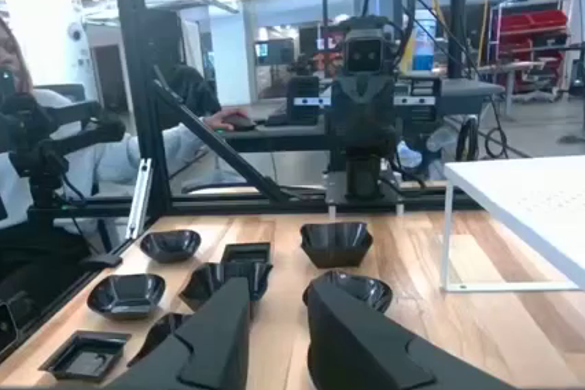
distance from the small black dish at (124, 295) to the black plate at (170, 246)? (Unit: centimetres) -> 13.7 cm
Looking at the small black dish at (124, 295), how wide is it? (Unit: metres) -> 0.082 m
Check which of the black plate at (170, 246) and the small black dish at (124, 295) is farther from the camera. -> the black plate
